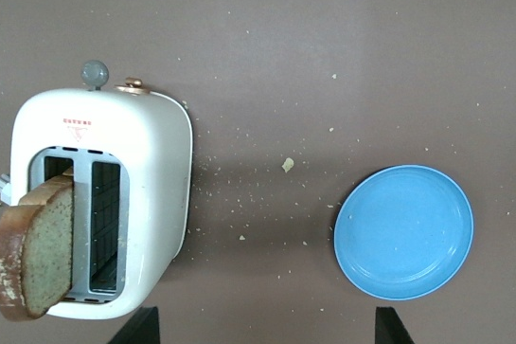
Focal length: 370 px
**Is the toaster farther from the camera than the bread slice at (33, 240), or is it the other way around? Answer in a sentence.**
Of the toaster and the bread slice at (33, 240), the one farther from the camera is the toaster.

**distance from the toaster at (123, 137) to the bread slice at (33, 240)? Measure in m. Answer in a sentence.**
A straight line from the toaster at (123, 137) to the bread slice at (33, 240) would be 0.106 m long.

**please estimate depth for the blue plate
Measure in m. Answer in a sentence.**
From the lens, the blue plate is about 0.529 m away.

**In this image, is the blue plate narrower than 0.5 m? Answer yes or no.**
Yes

